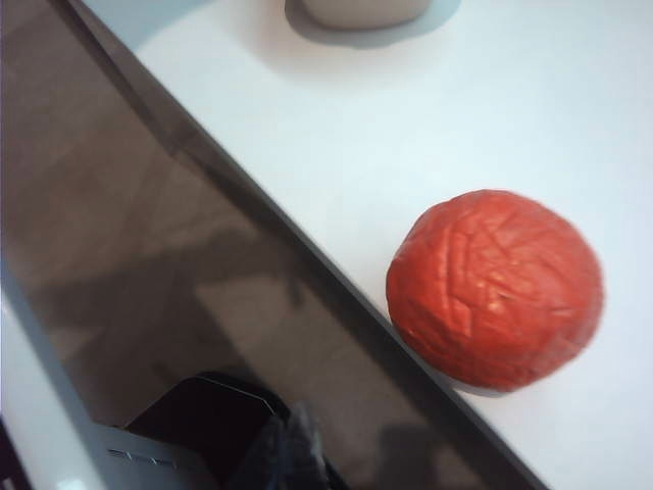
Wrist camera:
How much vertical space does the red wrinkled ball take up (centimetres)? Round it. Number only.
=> 6
